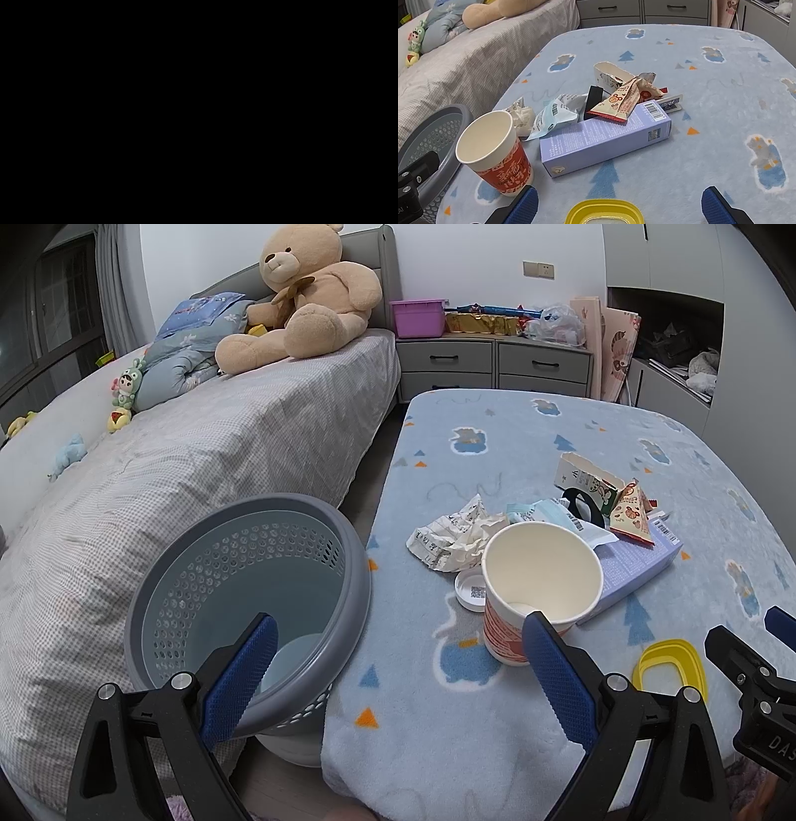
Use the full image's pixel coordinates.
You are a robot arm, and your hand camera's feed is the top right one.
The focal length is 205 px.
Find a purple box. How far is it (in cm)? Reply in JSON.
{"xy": [603, 140], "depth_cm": 21.3}
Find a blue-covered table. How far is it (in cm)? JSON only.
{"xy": [736, 114], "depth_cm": 26.7}
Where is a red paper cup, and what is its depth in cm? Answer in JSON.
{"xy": [494, 150], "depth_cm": 15.2}
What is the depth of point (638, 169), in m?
0.221
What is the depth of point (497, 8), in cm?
90.1
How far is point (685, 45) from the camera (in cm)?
45.0
